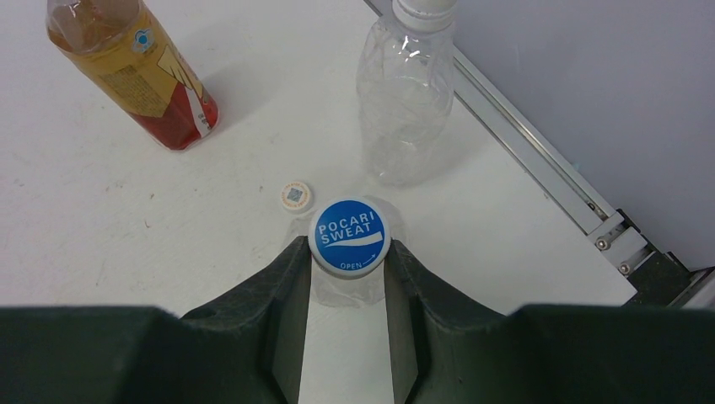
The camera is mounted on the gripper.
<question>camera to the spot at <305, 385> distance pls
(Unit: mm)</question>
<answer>About 300 mm from the camera.</answer>
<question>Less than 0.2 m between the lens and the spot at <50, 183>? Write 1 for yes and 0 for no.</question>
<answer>0</answer>
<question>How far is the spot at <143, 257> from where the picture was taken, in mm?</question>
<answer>Estimated at 335 mm.</answer>
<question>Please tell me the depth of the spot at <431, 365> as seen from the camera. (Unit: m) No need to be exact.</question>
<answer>Looks like 0.06 m.</answer>
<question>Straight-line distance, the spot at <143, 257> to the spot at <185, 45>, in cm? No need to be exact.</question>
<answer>Roughly 24 cm in a straight line.</answer>
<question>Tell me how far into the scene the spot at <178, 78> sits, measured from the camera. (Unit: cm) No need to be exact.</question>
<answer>30 cm or so.</answer>
